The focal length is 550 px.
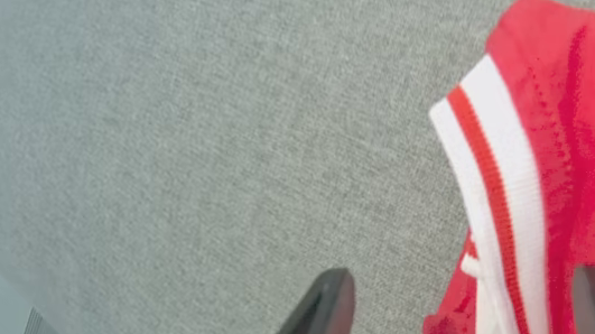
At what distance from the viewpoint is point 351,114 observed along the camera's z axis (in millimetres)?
189

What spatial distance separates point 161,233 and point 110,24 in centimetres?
11.4

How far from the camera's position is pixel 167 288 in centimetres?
24.3

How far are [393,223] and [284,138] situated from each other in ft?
0.191

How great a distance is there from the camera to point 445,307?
14.1 cm

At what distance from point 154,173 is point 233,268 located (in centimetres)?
6.5

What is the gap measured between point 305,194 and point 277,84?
0.045m

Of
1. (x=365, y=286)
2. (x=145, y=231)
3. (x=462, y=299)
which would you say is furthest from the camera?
(x=145, y=231)

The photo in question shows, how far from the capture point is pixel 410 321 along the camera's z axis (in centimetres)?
15.9

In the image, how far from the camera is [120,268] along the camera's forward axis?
268 millimetres

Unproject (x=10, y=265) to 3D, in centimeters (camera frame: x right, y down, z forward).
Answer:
(-15.4, 5.6, 34.2)

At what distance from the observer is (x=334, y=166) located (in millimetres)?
190

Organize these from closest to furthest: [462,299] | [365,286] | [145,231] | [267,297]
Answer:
[462,299] → [365,286] → [267,297] → [145,231]

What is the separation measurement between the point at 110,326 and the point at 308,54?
159 mm

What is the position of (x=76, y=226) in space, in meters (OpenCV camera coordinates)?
(-0.104, 0.030, 0.298)

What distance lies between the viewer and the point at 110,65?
29.5cm

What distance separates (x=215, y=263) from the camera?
224 mm

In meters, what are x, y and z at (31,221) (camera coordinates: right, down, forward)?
(-0.136, 0.030, 0.329)

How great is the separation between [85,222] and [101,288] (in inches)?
1.33

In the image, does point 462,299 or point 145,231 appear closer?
point 462,299

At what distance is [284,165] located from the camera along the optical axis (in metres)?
0.206

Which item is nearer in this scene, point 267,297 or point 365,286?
point 365,286
